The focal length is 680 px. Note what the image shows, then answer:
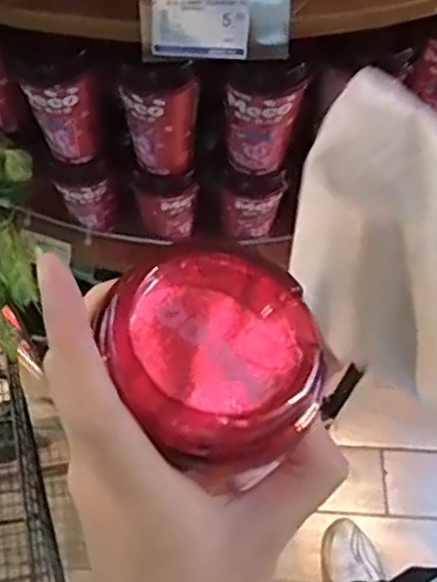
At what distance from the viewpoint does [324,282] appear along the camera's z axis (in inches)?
14.48

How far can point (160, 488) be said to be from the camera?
218 mm

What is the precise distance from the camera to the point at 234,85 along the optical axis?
0.539 meters

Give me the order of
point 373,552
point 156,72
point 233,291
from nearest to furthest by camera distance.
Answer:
point 233,291, point 156,72, point 373,552

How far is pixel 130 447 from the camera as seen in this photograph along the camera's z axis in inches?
8.38

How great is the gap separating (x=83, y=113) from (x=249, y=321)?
0.395 metres

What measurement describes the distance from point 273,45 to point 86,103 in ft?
0.641

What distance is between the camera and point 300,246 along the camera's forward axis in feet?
1.191

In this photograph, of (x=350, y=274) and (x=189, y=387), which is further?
(x=350, y=274)

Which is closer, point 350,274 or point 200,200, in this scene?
point 350,274

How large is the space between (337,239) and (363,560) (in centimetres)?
122.6

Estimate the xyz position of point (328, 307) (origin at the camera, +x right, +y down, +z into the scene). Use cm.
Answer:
(5.8, 0.8, 37.2)

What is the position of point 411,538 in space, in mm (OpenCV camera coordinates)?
(408, 524, 1542)

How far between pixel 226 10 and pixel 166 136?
157mm

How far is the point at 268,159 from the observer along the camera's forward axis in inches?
24.71

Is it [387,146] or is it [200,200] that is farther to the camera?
[200,200]

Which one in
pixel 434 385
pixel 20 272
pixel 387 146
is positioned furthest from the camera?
pixel 20 272

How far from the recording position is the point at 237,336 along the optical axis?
0.828 ft

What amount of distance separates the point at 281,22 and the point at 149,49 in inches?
3.63

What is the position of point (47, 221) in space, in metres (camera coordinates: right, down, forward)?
(-0.195, -0.079, 0.766)

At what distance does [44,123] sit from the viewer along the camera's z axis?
60.0cm

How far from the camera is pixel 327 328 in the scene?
375mm

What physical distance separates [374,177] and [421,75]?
29.6 cm
